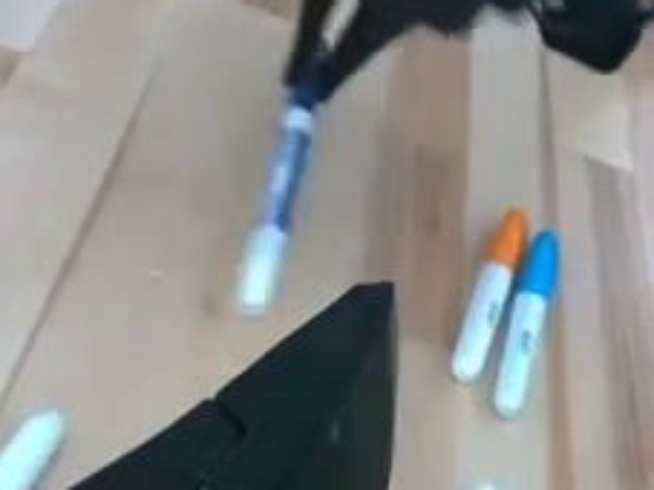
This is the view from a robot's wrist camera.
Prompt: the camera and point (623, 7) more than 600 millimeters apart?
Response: no

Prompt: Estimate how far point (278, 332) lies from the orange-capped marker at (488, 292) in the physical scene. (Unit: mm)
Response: approximately 83 millimeters

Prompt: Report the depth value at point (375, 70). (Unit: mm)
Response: approximately 417 millimeters

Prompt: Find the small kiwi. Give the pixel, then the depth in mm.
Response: I don't see any small kiwi in this image.

